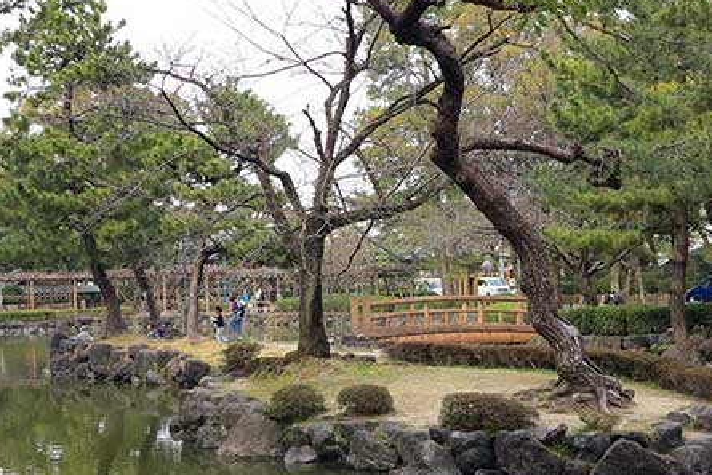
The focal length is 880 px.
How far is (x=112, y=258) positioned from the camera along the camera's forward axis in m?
26.1

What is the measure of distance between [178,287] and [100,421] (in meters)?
14.4

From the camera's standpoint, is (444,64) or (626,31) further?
(626,31)

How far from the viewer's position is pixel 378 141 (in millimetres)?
25922

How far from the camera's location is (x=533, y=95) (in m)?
25.8

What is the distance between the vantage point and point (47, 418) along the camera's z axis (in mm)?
15942

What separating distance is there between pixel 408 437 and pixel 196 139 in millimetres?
8000

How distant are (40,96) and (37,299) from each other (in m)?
28.8

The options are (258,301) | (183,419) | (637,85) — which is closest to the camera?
(183,419)

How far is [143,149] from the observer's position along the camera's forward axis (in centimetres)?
2065

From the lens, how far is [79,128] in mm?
24327

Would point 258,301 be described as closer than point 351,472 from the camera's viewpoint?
No

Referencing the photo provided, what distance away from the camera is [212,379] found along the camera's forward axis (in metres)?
15.3

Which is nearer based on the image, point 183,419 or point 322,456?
point 322,456

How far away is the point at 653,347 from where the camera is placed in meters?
21.5

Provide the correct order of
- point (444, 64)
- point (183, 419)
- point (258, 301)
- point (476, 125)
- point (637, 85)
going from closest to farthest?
point (444, 64), point (183, 419), point (637, 85), point (476, 125), point (258, 301)

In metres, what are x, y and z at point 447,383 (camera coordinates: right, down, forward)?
(1.31, 2.09, 12.45)

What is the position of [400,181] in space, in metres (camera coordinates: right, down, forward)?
(0.68, -0.84, 13.41)

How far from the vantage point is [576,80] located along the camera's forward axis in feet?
61.7

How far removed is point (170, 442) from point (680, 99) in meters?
12.3

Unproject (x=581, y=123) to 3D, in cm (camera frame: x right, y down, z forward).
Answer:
(431, -215, 1691)

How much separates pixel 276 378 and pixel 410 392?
260 cm

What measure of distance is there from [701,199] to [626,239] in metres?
1.70
